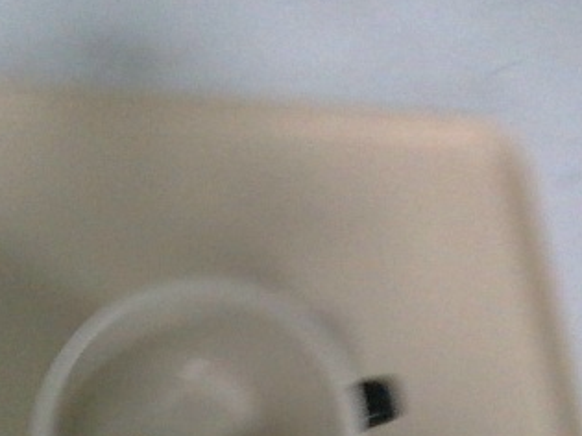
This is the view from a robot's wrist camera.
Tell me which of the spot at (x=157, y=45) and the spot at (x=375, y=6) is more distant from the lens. the spot at (x=375, y=6)
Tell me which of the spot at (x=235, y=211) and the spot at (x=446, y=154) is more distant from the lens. the spot at (x=446, y=154)
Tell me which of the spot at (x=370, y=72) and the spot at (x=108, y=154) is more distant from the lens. the spot at (x=370, y=72)
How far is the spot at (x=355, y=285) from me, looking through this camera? 359 mm
